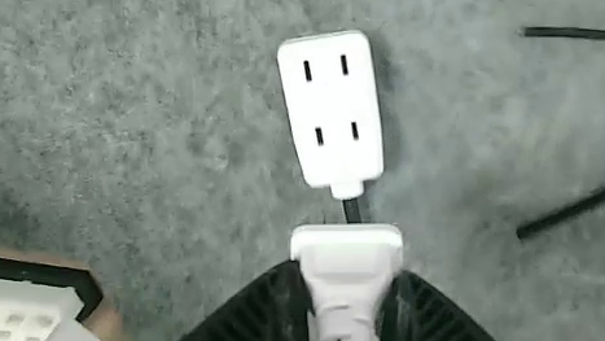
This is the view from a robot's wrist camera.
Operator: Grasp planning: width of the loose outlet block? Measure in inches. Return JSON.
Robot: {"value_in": 1.2}
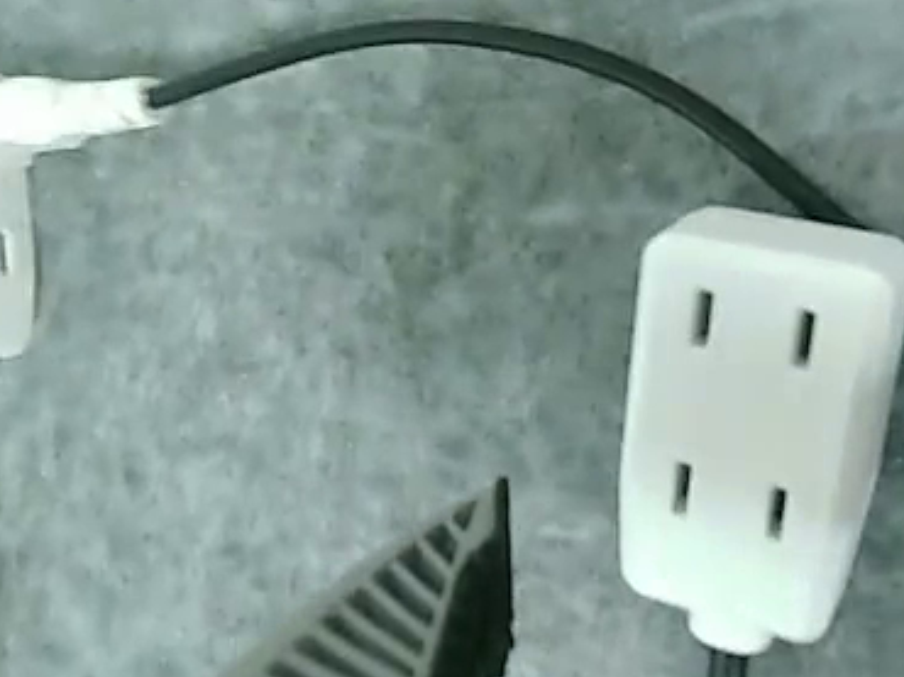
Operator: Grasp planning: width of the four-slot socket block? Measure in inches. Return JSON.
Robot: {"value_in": 1.2}
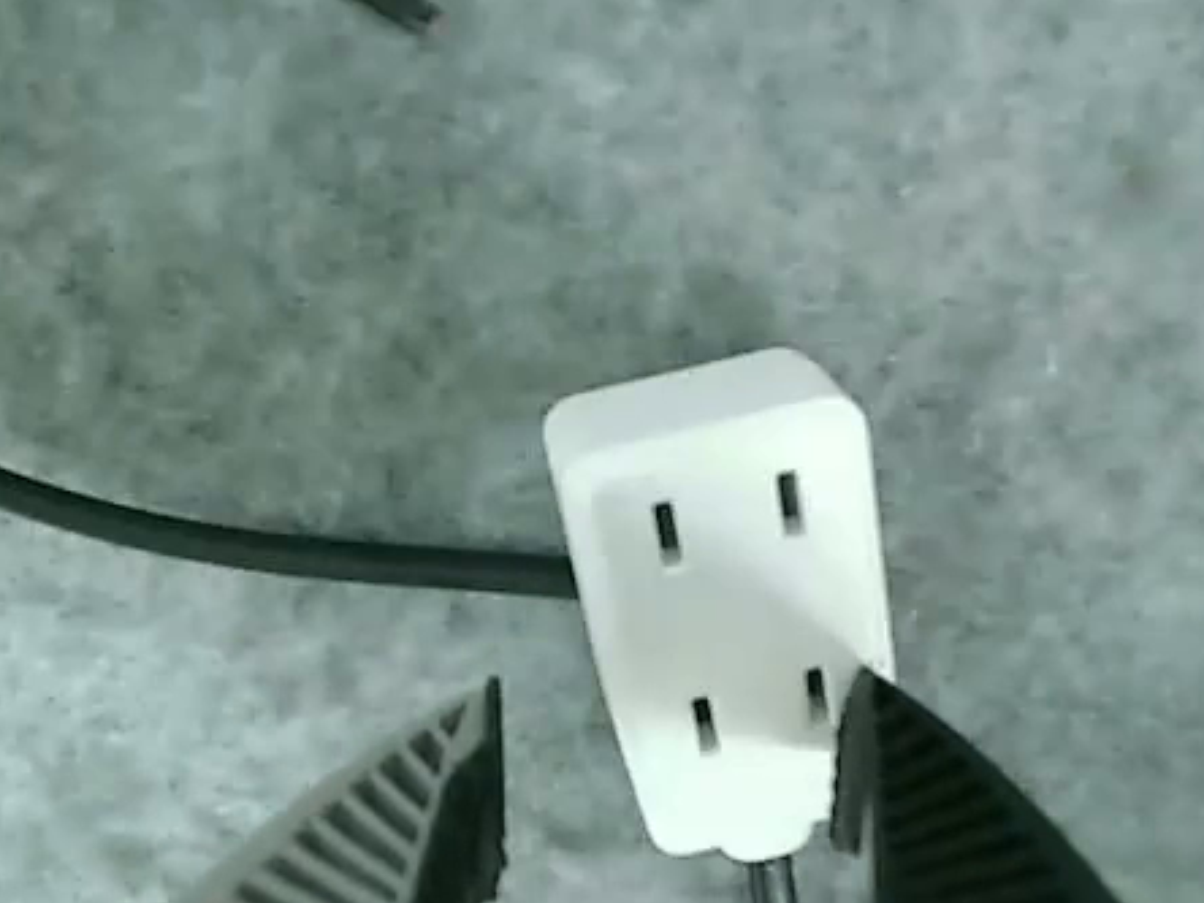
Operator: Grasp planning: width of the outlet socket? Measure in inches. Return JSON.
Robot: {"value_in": 1.2}
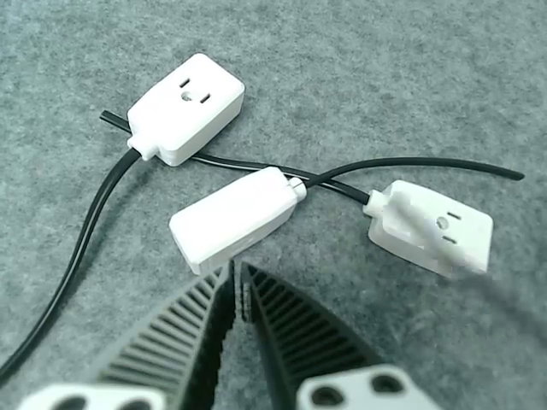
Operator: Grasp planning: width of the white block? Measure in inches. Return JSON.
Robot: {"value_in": 0.9}
